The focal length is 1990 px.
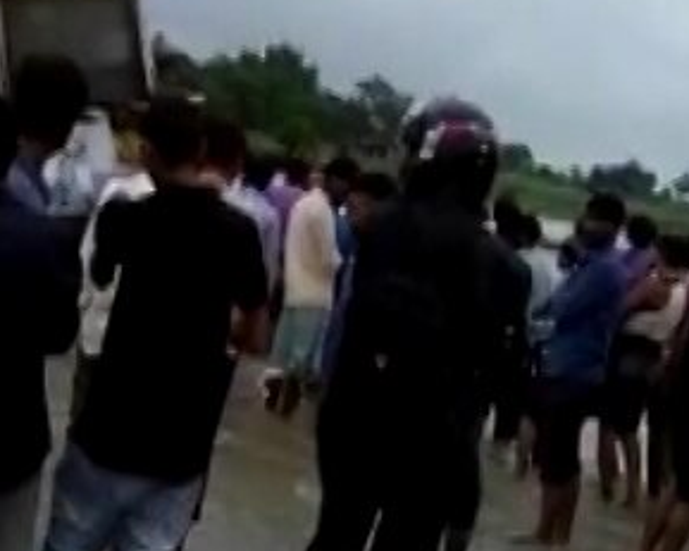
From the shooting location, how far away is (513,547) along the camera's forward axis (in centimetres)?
873

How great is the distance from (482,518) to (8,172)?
16.9ft

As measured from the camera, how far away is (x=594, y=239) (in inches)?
334

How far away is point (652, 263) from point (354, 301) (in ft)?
14.3

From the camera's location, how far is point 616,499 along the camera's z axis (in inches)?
414

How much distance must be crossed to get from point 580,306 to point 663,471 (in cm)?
105

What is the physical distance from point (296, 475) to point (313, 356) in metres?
0.68

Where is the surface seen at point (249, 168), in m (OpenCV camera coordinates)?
(-0.54, -0.61, 11.34)

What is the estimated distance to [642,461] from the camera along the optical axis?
1076 cm

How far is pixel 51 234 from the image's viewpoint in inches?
176

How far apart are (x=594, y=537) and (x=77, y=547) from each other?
4892mm

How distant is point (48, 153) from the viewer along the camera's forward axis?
16.4 ft

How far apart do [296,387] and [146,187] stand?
4.85m

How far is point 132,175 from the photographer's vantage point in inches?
258

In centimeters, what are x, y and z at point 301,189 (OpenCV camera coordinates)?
(-25, -49, 1145)

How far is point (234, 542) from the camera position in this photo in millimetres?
7964

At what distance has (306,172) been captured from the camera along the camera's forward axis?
39.3ft

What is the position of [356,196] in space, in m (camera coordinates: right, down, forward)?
(0.06, -0.37, 9.47)
